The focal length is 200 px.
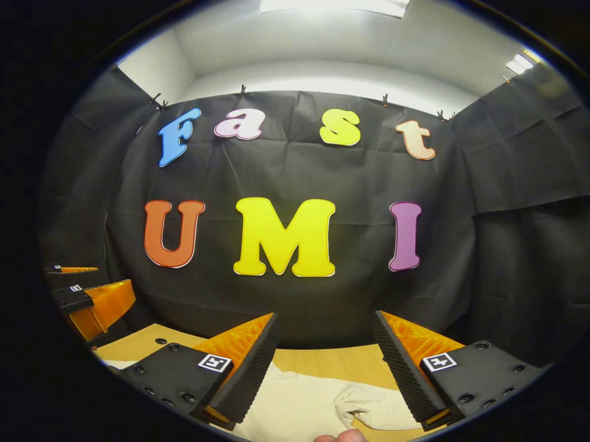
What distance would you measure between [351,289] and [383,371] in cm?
37.5

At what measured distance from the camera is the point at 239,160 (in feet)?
2.606

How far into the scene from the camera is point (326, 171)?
80.1 cm

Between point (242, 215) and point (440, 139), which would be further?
point (440, 139)

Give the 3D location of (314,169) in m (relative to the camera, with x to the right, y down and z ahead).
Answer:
(0.077, -0.246, 0.802)

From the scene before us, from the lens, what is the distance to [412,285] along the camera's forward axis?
2.191 ft

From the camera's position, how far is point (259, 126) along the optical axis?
0.847 m

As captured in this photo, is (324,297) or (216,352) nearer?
(216,352)

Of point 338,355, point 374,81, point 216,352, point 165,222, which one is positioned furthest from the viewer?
point 374,81

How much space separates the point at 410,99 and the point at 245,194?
4.422 feet

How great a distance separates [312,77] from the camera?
3.263 feet

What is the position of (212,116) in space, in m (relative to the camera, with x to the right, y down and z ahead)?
(-0.480, -0.639, 0.866)

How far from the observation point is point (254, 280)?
67.6 cm

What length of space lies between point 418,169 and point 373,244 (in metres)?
0.517

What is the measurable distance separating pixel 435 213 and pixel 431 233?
0.115m

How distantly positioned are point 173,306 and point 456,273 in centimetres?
128.2

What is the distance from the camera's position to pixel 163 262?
683 mm

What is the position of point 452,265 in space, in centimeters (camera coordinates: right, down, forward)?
(71.9, 23.6, 67.3)

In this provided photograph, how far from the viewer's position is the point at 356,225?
72.4 centimetres

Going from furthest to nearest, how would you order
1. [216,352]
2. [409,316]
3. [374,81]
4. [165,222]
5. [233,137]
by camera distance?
[374,81] > [233,137] > [165,222] > [409,316] > [216,352]

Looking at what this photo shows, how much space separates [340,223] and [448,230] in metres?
0.548

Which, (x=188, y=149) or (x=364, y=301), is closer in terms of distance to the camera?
(x=364, y=301)

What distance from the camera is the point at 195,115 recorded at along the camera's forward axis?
0.877 meters
